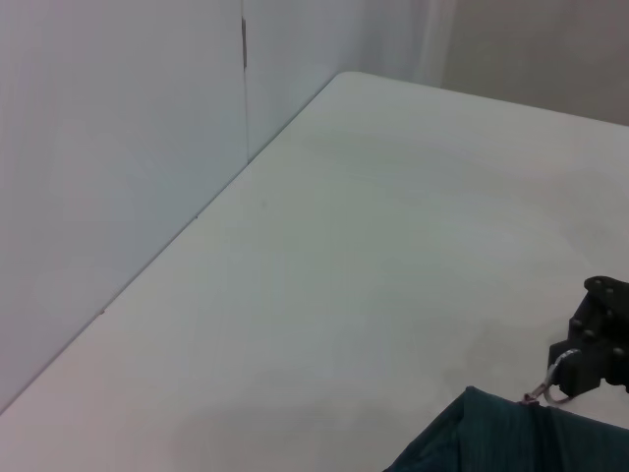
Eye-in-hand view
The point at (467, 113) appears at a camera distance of 748 mm.
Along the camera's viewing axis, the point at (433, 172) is 640 mm out.
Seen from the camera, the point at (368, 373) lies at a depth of 429 mm.
